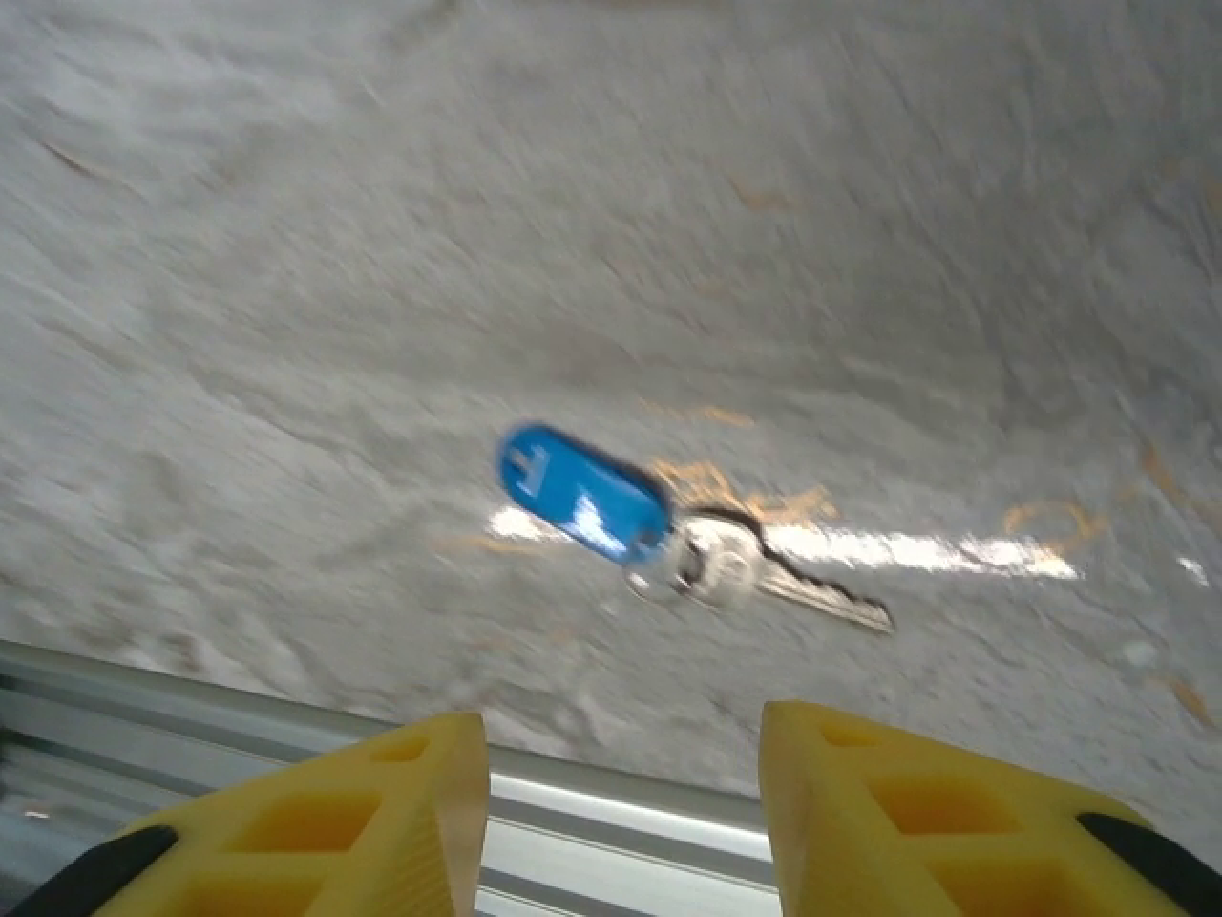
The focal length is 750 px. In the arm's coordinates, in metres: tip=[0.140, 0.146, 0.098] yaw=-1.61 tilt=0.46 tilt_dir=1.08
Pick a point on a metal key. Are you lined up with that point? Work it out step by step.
Metal key: at (715, 562)
Spot straight below the gripper: (776, 524)
Error right in the image ≈ -0.015 m
Error up in the image ≈ -0.012 m
Image right, in the arm's axes = (cos(yaw), sin(yaw)) = (cos(-1.61), sin(-1.61)) = (-0.039, -0.999)
Image up, in the arm's axes = (-sin(yaw), cos(yaw)) = (0.999, -0.039)
Move = error right × image right + error up × image up = -0.015 × (-0.039, -0.999) + (-0.012) × (0.999, -0.039) = (-0.011, 0.015) m
Goal = tip + move = (0.140, 0.146) + (-0.011, 0.015) = (0.129, 0.161) m
Length of the move = √((-0.011)² + 0.015²) = 0.019 m
Lined up (within 0.02 m)? 0.019 < 0.02, so yes
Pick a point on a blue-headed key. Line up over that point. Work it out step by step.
Blue-headed key: at (566, 482)
Spot straight below the gripper: (776, 524)
Error right in the image ≈ -0.052 m
Error up in the image ≈ 0.006 m
Image right, in the arm's axes = (cos(yaw), sin(yaw)) = (cos(-1.61), sin(-1.61)) = (-0.039, -0.999)
Image up, in the arm's axes = (-sin(yaw), cos(yaw)) = (0.999, -0.039)
Move = error right × image right + error up × image up = -0.052 × (-0.039, -0.999) + 0.006 × (0.999, -0.039) = (0.008, 0.052) m
Goal = tip + move = (0.140, 0.146) + (0.008, 0.052) = (0.148, 0.198) m
Length of the move = √(0.008² + 0.052²) = 0.053 m
Lined up to begin with (within 0.02 m)? 0.053 ≥ 0.02, so no
